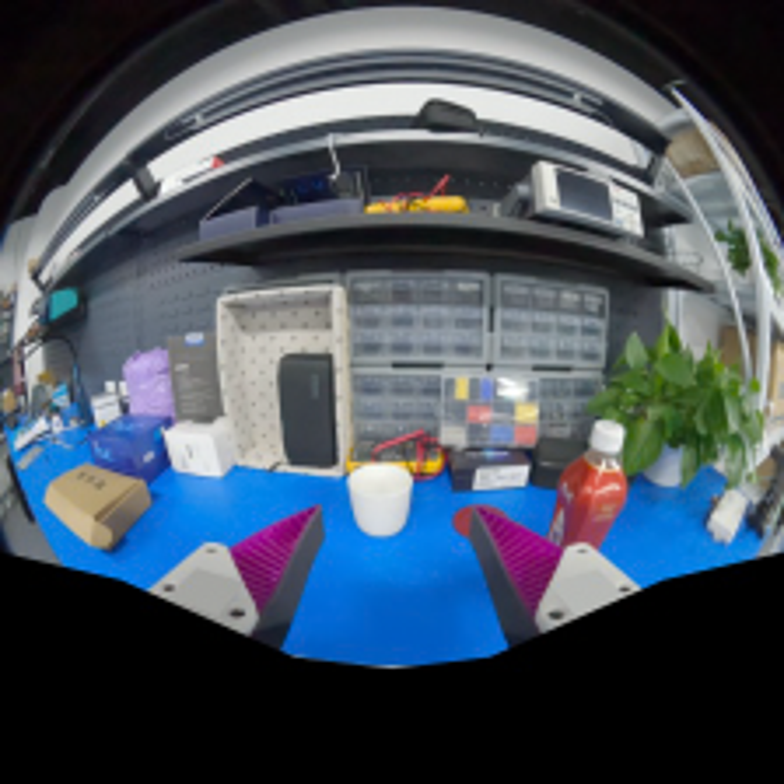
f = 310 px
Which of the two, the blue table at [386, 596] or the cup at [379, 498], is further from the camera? cup
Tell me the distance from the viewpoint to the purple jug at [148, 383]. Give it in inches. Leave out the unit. 22.2
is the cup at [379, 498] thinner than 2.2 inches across no
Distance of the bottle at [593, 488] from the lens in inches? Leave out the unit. 7.2
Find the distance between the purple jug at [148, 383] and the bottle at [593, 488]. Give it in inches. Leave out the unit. 33.2
